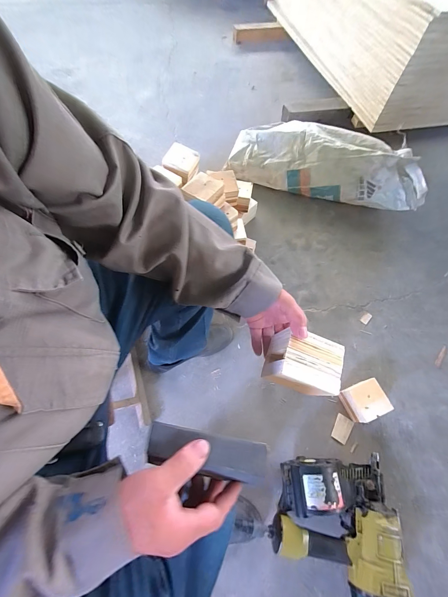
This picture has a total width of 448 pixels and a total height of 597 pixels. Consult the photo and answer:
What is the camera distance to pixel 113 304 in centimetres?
45.0

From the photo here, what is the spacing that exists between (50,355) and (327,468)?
64.3 cm

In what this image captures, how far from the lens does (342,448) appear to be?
731mm

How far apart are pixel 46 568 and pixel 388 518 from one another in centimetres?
70.5

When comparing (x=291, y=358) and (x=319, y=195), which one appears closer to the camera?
(x=291, y=358)

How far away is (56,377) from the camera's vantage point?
25.0 cm

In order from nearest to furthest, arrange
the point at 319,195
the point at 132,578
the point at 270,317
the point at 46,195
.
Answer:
the point at 46,195 → the point at 132,578 → the point at 270,317 → the point at 319,195

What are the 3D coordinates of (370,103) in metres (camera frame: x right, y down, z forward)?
(0.805, -1.071, 1.420)

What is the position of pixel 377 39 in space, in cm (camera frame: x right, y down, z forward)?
(80.0, -135.1, 135.0)

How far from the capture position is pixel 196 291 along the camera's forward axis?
414mm

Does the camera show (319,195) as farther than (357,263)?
Yes

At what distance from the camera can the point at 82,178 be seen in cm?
25.3

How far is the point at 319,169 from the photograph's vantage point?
111.0cm

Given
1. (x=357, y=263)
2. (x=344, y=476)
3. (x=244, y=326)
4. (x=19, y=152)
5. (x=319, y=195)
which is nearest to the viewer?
(x=19, y=152)

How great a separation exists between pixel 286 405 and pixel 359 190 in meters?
0.951

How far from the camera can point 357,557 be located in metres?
0.571

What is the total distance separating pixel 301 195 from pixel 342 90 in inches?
40.58

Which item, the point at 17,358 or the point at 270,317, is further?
the point at 270,317

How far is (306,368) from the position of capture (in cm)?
37.9

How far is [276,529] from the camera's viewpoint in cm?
58.9

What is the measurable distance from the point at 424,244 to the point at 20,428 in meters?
1.428

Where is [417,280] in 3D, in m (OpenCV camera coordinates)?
(0.768, -0.073, 1.028)

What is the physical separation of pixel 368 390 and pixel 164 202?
74.1 cm
